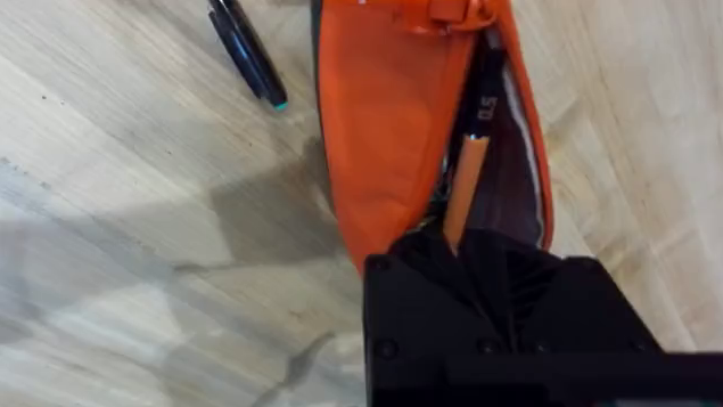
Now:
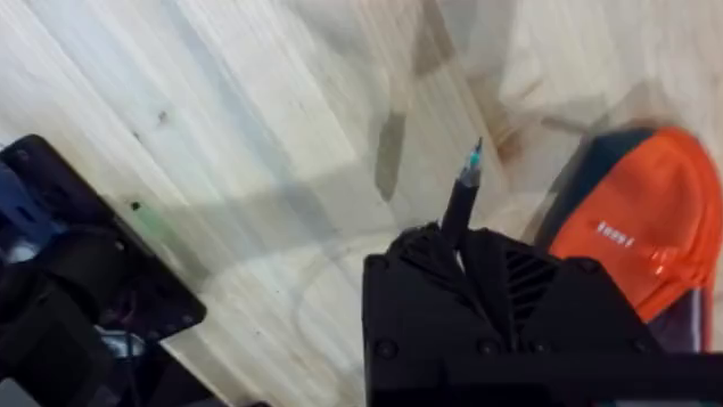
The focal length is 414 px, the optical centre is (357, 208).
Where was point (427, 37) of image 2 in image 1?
out of view
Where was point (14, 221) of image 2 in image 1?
out of view
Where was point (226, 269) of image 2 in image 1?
out of view
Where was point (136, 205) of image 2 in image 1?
out of view
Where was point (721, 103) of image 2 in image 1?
out of view
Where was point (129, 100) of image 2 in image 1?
out of view
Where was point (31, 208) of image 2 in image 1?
out of view
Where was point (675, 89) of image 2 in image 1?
out of view
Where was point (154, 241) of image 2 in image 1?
out of view
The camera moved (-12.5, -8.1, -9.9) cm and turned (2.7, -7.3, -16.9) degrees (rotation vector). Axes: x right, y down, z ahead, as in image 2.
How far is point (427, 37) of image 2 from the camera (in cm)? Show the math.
In image 1: out of view, so can't triangulate
Depth ~ 26.7 cm
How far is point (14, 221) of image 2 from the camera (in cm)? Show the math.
In image 1: out of view, so can't triangulate
Depth ~ 32.5 cm
